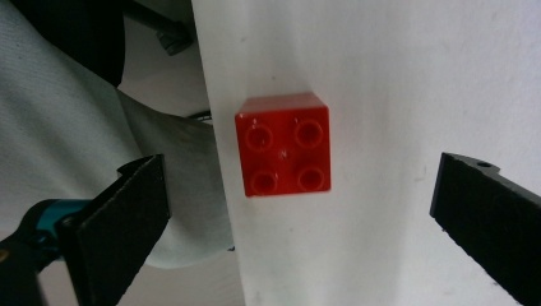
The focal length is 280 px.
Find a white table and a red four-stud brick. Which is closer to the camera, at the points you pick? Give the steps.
White table: pixel (394, 77), depth ≈ 12.5 cm
Red four-stud brick: pixel (283, 144), depth ≈ 9.4 cm
Compare the depths: 9.4 < 12.5
Closer to the camera: red four-stud brick
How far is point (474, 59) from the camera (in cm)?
12.3
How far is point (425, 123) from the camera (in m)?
0.132
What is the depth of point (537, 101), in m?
0.130
